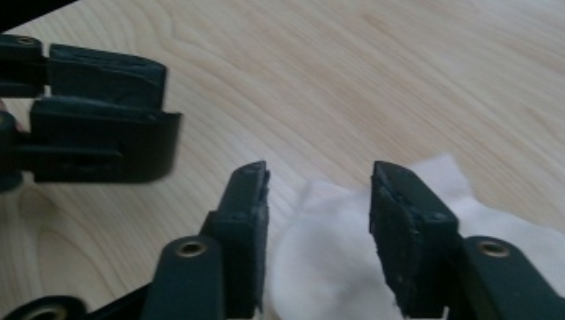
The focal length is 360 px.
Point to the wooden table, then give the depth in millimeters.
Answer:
(437, 74), 203 millimeters

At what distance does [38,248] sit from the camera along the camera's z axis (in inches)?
6.22

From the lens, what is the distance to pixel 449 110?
0.615 ft

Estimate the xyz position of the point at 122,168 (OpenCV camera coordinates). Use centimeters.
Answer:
(-4.7, 0.2, 10.6)

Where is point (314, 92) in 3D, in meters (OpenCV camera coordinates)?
(0.018, -0.038, 0.201)

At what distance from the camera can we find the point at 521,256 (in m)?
0.064

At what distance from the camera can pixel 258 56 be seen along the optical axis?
8.73 inches

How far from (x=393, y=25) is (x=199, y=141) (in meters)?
0.145

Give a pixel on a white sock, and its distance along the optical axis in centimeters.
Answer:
(355,278), 12.3 centimeters

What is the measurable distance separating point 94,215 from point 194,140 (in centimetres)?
5.9

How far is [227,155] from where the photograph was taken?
0.181m

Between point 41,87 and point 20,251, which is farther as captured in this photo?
point 20,251

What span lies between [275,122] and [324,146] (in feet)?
0.100

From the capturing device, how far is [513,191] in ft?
0.518

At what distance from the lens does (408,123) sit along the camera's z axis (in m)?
0.184

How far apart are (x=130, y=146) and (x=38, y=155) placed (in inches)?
0.87

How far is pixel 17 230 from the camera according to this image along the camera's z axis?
16.4 centimetres

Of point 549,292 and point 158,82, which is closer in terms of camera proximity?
point 549,292

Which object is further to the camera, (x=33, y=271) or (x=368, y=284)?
(x=33, y=271)
